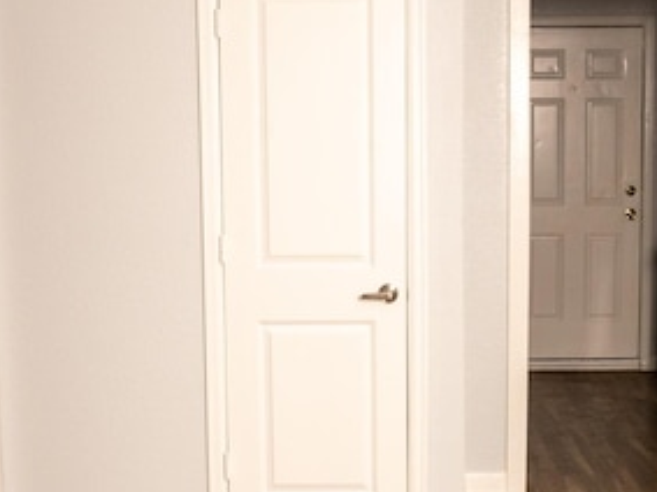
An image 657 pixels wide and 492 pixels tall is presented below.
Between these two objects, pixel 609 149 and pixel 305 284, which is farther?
pixel 609 149

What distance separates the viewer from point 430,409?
3.67 m

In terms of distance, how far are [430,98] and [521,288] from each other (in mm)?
1014

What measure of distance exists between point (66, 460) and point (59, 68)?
1306 millimetres

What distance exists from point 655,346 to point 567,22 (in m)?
2.01

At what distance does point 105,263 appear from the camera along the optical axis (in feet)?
12.1

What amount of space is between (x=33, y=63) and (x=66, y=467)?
53.0 inches

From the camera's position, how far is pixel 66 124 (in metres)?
3.65

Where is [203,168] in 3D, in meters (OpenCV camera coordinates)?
(-0.40, -0.25, 3.62)

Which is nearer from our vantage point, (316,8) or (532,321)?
(316,8)

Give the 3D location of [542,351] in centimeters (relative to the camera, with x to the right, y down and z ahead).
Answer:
(129, 64, 659)

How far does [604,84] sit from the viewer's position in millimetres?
6430

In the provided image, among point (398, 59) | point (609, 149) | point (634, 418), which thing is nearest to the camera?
point (398, 59)

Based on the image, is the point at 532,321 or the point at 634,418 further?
the point at 532,321

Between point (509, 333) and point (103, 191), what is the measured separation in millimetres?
1627

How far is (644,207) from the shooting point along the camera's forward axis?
6468 millimetres

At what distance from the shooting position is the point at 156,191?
12.0 feet

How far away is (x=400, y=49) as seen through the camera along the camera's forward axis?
3.54m

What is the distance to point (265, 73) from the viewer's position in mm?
3582

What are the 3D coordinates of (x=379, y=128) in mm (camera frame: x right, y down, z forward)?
(167, -379, 3568)

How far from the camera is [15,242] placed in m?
3.71

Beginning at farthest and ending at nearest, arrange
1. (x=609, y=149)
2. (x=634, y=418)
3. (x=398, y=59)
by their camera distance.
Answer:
(x=609, y=149) > (x=634, y=418) > (x=398, y=59)

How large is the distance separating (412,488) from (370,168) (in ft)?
3.54
